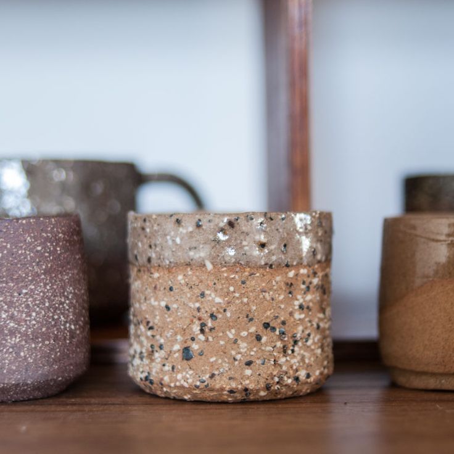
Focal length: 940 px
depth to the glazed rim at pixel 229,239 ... 14.4 inches
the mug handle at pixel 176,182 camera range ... 19.7 inches
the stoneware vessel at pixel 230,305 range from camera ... 14.4 inches
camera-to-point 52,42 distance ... 21.6 inches
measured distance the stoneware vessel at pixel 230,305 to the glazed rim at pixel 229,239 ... 1.0 inches
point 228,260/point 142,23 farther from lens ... Point 142,23
